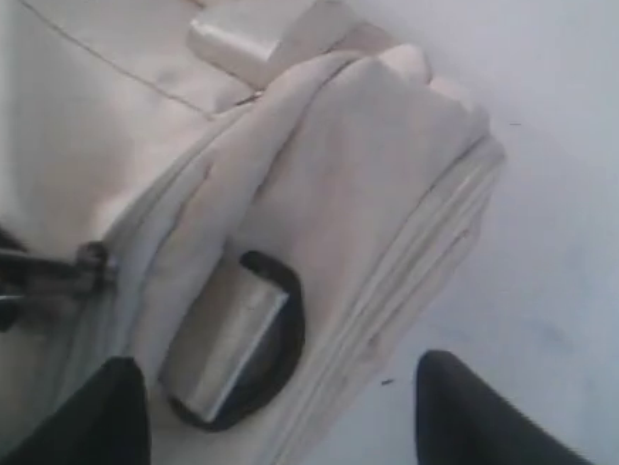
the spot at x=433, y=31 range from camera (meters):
0.467
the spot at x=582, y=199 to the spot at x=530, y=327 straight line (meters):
0.093
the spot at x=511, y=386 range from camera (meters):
0.415
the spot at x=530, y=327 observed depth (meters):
0.427
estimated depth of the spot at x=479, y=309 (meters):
0.423
